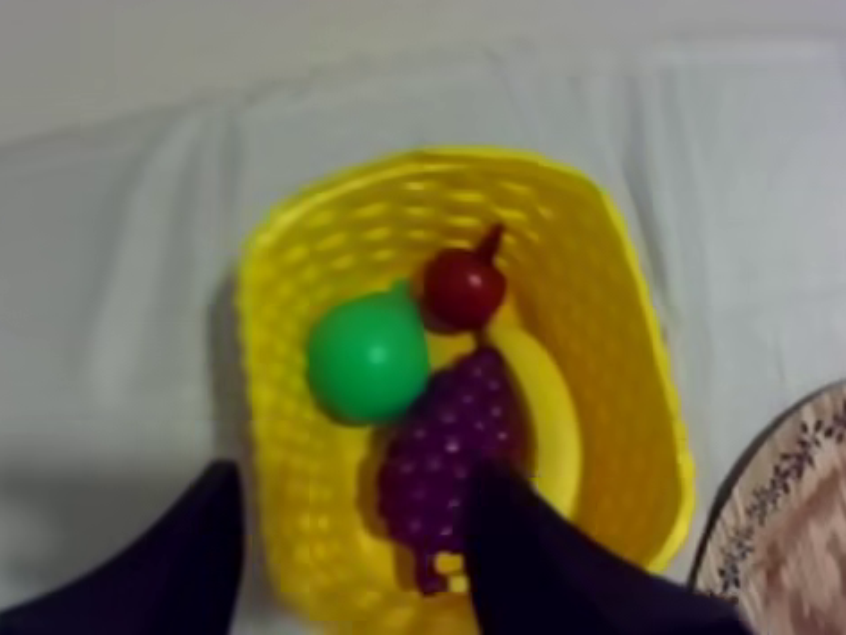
Before the grasp: does the green pear at x=365, y=360 fit within a 30mm grip aperture? -> No
The green pear at x=365, y=360 — depth? -> Approximately 366mm
how far away is the small red fruit at x=465, y=288 from the green pear at x=365, y=360 -> Approximately 74mm
Camera-to-small red fruit at x=465, y=288 range? -> Approximately 392mm
